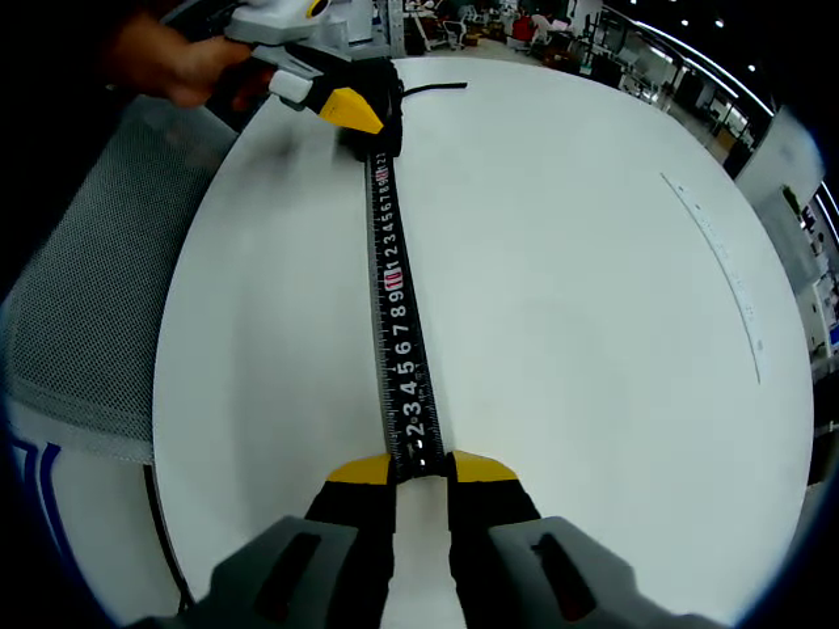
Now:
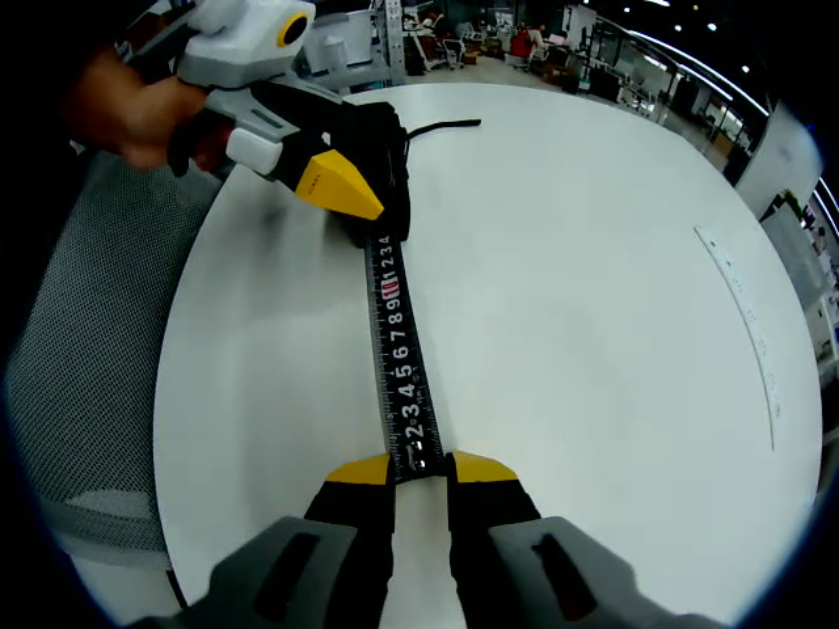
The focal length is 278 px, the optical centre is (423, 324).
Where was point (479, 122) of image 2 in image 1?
[468, 87]
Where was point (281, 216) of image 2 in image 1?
[294, 151]
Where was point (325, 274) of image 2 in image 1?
[332, 182]
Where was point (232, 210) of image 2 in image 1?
[251, 150]
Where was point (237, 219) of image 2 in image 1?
[256, 155]
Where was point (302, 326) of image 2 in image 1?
[310, 215]
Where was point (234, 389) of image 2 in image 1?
[245, 265]
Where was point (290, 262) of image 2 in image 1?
[303, 177]
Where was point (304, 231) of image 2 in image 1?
[316, 157]
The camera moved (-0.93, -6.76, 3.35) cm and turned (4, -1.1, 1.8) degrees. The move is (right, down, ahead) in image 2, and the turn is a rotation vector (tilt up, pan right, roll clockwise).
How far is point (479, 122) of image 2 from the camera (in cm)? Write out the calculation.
In image 1: (468, 87)
Lens distortion: too large to triangulate
Estimated depth ≈ 26.9 cm
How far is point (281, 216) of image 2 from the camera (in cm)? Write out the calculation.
In image 1: (294, 151)
Lens distortion: too large to triangulate
Estimated depth ≈ 20.9 cm
